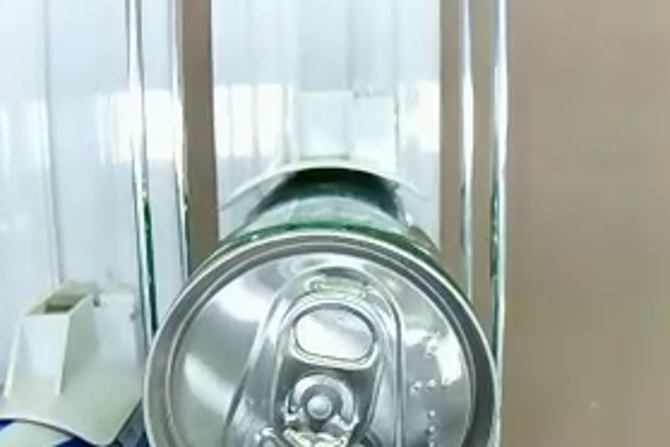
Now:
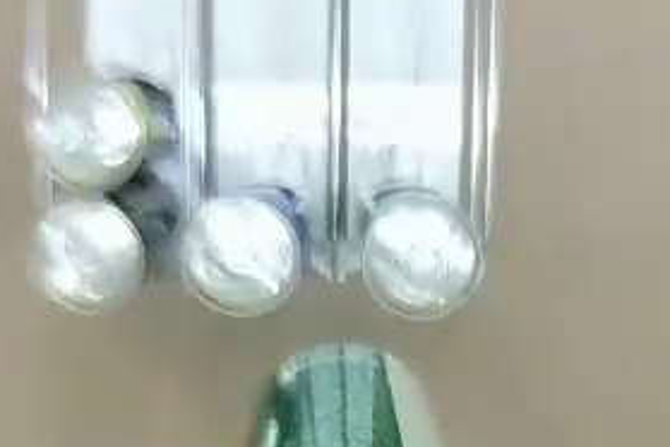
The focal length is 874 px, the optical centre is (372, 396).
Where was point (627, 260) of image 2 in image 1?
out of view
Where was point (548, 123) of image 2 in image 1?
[605, 225]
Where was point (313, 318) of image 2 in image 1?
out of view
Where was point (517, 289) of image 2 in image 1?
out of view
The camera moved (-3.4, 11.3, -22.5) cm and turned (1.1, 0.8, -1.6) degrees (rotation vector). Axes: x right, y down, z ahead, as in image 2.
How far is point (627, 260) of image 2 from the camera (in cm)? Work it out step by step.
Match in image 1: out of view, so can't triangulate
Depth by eye ≈ 51.2 cm
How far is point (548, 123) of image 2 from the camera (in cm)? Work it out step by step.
Match in image 1: (605, 225)
Lens distortion: too large to triangulate
Depth by eye ≈ 48.4 cm
